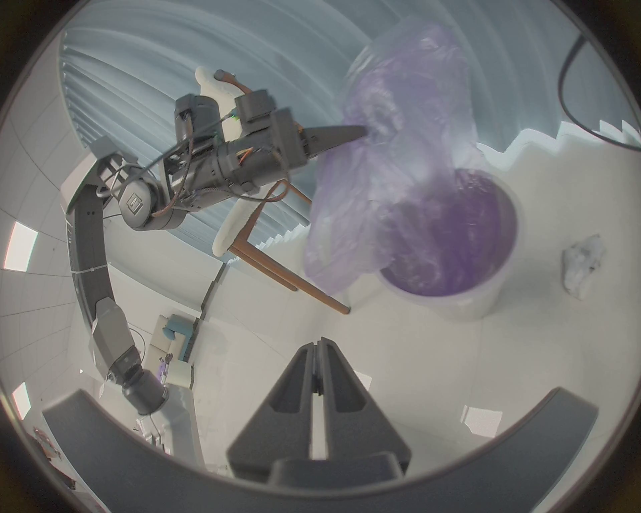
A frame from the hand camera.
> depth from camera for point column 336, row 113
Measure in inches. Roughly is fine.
19
